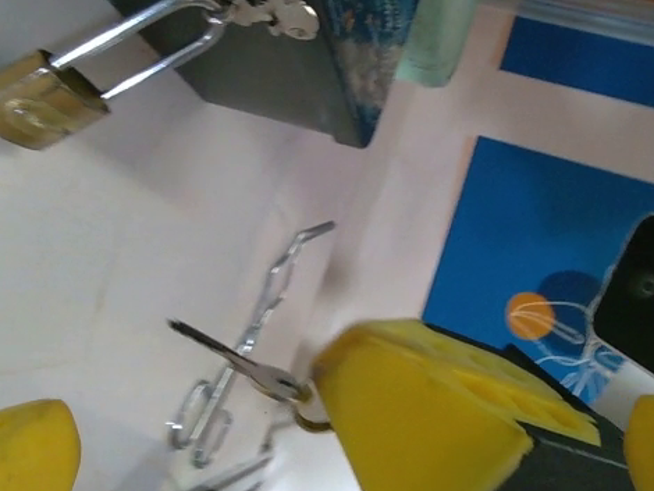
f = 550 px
Measure the small brass padlock at pixel x=31, y=105 to the point at x=277, y=206, straight line. I need it in meters. Round it. Leave out the unit. Answer: 0.29
What is the distance between the camera and the point at x=113, y=466 (meters)? Round it. Leave out the unit. Answer: 0.30
What's the z-distance of the small brass padlock at pixel x=31, y=105 from the camera (meters)? Round it. Leave out the unit. Answer: 0.15
Based on this photo, what's the distance between the point at x=145, y=391 and the point at x=43, y=185 (meters)? Round it. Leave out the unit. Answer: 0.16
Give the 3D distance separating the point at x=366, y=202 and the point at x=422, y=477. I need it in meters. Round it. Leave out the unit. Answer: 0.68
camera to the point at x=366, y=202 distance pls
I need it in meters. Round it. Leave out the unit. Answer: 0.77
between the point at x=422, y=477 and the point at x=43, y=185 which is further from camera Answer: point at x=43, y=185
